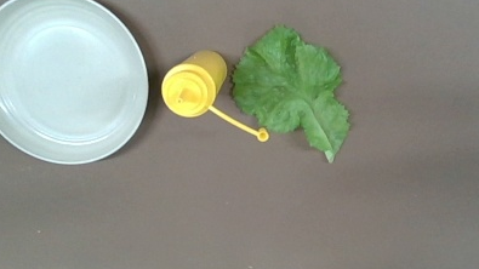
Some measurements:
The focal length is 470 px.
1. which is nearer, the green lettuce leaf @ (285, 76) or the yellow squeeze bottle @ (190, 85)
the yellow squeeze bottle
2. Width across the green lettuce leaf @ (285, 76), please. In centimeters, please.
14.4 centimeters
